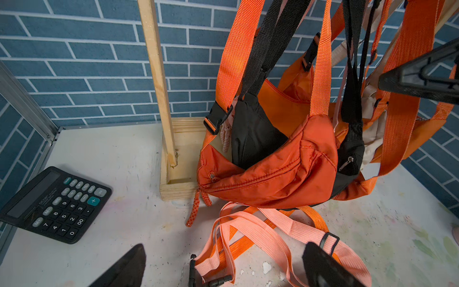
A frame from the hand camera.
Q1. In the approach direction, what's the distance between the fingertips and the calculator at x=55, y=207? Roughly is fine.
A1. I'd say 19 cm.

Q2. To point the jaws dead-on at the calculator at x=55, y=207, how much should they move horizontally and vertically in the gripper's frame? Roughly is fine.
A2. It's 35 cm to the left and 16 cm down.

